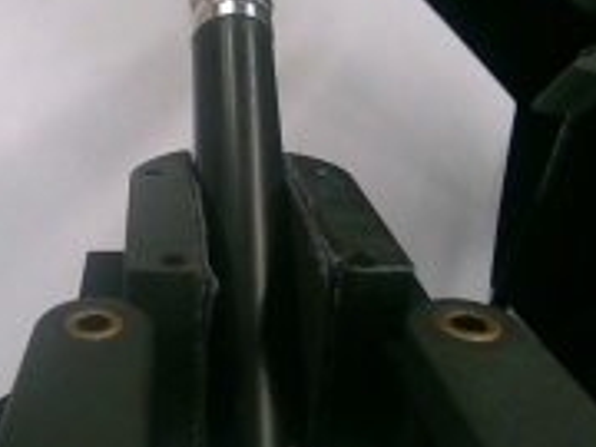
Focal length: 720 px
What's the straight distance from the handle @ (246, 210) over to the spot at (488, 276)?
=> My estimate is 30.9 centimetres.
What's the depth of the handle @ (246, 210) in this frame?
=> 9.0 centimetres, roughly.
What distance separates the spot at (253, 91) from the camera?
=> Looks like 9.2 centimetres.
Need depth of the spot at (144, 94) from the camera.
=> I'd say 25.7 centimetres.
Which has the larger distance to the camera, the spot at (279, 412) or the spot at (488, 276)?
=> the spot at (488, 276)
